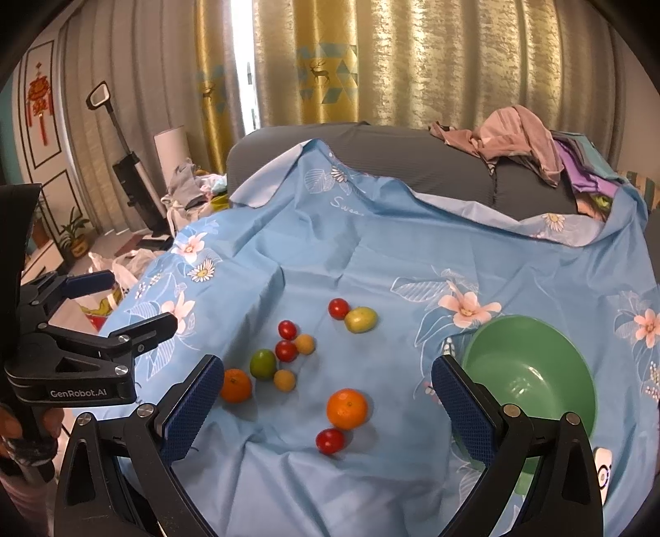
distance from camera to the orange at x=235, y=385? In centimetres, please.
26

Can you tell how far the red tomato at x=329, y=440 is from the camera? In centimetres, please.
22

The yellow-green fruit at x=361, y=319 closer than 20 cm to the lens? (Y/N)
N

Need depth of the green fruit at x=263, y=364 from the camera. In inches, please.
12

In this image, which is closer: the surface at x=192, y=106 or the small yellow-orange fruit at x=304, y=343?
small yellow-orange fruit at x=304, y=343

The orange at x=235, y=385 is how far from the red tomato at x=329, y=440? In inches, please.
5

